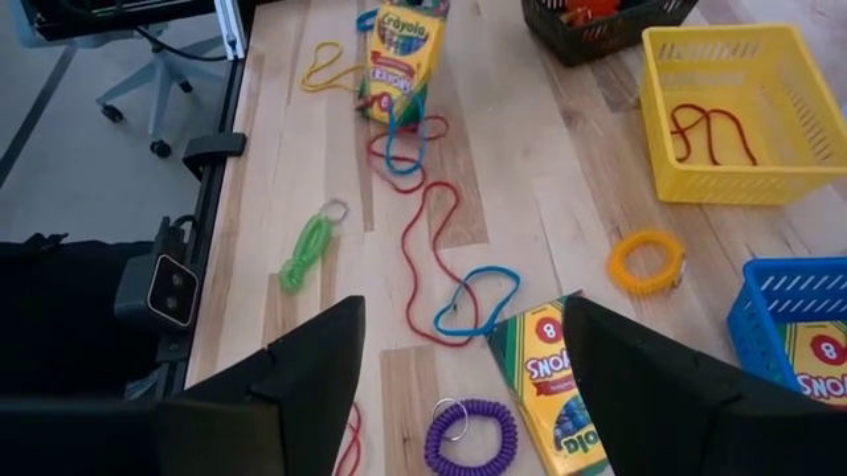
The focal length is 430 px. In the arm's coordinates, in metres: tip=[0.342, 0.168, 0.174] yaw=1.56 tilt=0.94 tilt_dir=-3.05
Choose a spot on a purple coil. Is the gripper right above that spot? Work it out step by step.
Purple coil: at (492, 410)
Where the gripper would land: (480, 432)
Error right in the picture ≈ 0.008 m
Error up in the picture ≈ 0.012 m
Picture right, in the arm's axes = (cos(yaw), sin(yaw)) = (cos(1.56), sin(1.56)) = (0.011, 1.000)
Picture up, in the arm's axes = (-sin(yaw), cos(yaw)) = (-1.000, 0.011)
Move = error right × picture right + error up × picture up = 0.008 × (0.011, 1.000) + 0.012 × (-1.000, 0.011) = (-0.012, 0.008) m
Target = tip + move = (0.342, 0.168) + (-0.012, 0.008) = (0.330, 0.176) m
Distance to move = √((-0.012)² + 0.008²) = 0.014 m
Lined up (within 0.02 m)? 0.014 < 0.02, so yes
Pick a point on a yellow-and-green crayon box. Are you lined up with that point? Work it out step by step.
Yellow-and-green crayon box: at (406, 37)
Where the gripper would land: (480, 432)
Error right in the picture ≈ -0.040 m
Error up in the picture ≈ 0.301 m
Picture right, in the arm's axes = (cos(yaw), sin(yaw)) = (cos(1.56), sin(1.56)) = (0.011, 1.000)
Picture up, in the arm's axes = (-sin(yaw), cos(yaw)) = (-1.000, 0.011)
Move = error right × picture right + error up × picture up = -0.040 × (0.011, 1.000) + 0.301 × (-1.000, 0.011) = (-0.301, -0.037) m
Target = tip + move = (0.342, 0.168) + (-0.301, -0.037) = (0.041, 0.131) m
Distance to move = √((-0.301)² + (-0.037)²) = 0.303 m
Lined up (within 0.02 m)? 0.303 ≥ 0.02, so no
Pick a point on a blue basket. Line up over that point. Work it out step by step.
Blue basket: at (796, 286)
Where the gripper would land: (480, 432)
Error right in the picture ≈ 0.189 m
Error up in the picture ≈ 0.070 m
Picture right, in the arm's axes = (cos(yaw), sin(yaw)) = (cos(1.56), sin(1.56)) = (0.011, 1.000)
Picture up, in the arm's axes = (-sin(yaw), cos(yaw)) = (-1.000, 0.011)
Move = error right × picture right + error up × picture up = 0.189 × (0.011, 1.000) + 0.070 × (-1.000, 0.011) = (-0.068, 0.190) m
Target = tip + move = (0.342, 0.168) + (-0.068, 0.190) = (0.274, 0.358) m
Distance to move = √((-0.068)² + 0.190²) = 0.202 m
Lined up to begin with (within 0.02 m)? 0.202 ≥ 0.02, so no
